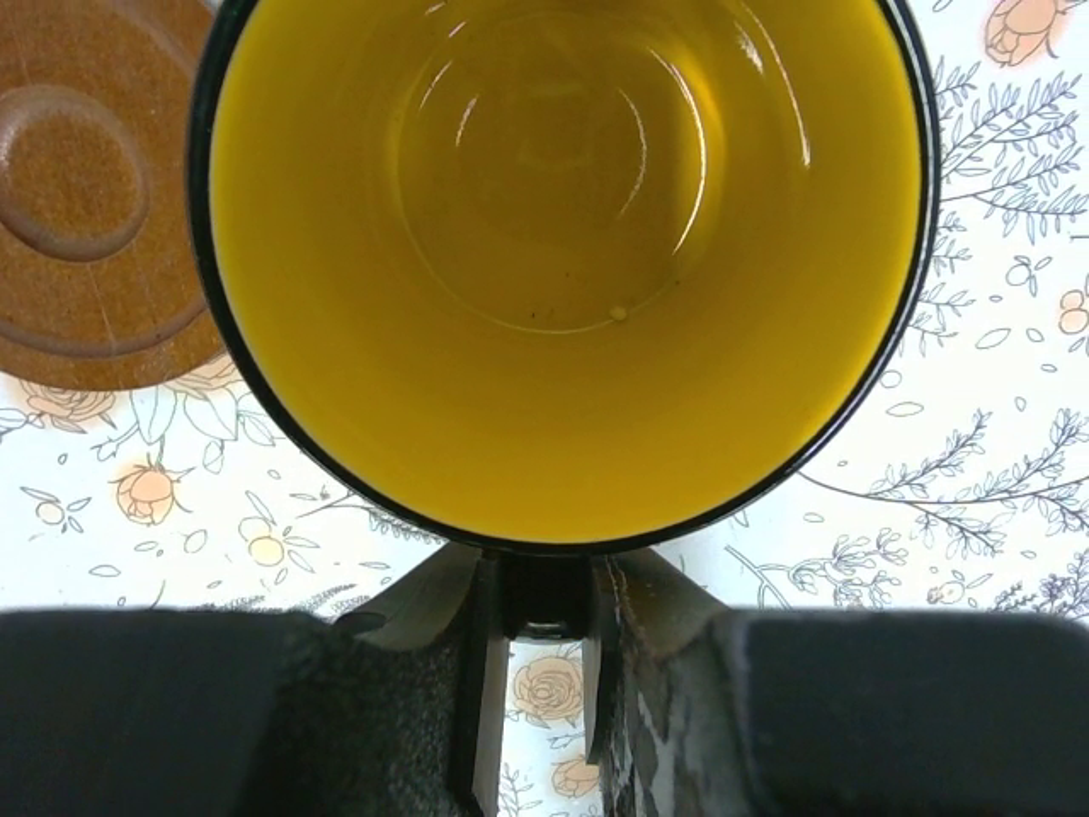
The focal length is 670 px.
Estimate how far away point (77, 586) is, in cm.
20.5
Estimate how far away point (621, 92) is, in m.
0.139
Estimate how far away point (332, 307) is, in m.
0.100
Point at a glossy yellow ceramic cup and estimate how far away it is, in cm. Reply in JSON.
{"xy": [562, 268], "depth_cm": 15.1}
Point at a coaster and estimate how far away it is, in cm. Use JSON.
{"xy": [104, 310], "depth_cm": 17.2}
